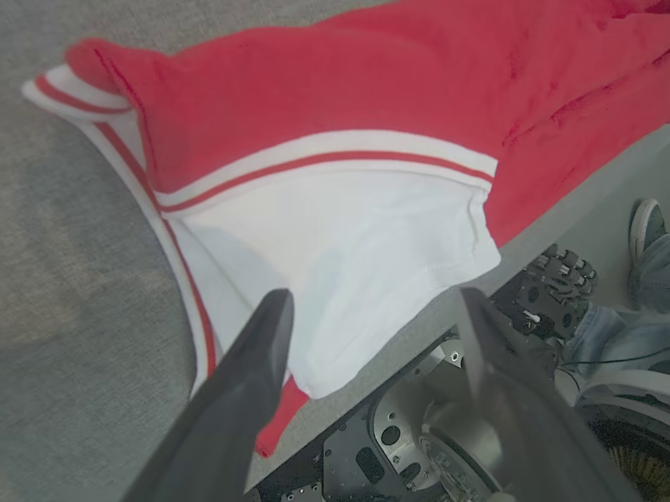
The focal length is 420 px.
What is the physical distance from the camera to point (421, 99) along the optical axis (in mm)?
195

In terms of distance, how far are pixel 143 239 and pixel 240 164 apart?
4.9 centimetres

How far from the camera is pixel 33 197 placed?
0.507ft

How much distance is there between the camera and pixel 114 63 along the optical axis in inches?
5.58

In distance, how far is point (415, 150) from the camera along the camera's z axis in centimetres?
19.9

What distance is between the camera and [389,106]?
188 millimetres

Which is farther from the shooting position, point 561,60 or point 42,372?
point 561,60

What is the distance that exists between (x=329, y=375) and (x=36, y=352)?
4.65 inches

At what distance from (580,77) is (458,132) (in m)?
0.096

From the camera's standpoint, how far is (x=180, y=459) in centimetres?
6.4

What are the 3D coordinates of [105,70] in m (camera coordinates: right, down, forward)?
(-0.073, -0.058, 0.143)

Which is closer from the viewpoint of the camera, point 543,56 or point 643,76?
point 543,56

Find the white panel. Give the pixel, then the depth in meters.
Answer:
(351,243), 0.195 meters

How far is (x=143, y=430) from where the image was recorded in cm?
18.8

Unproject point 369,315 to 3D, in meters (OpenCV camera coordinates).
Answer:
(0.017, 0.032, 0.206)

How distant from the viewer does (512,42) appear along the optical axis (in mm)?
214

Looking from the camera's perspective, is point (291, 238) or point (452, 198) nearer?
point (291, 238)

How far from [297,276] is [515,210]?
14.2 centimetres
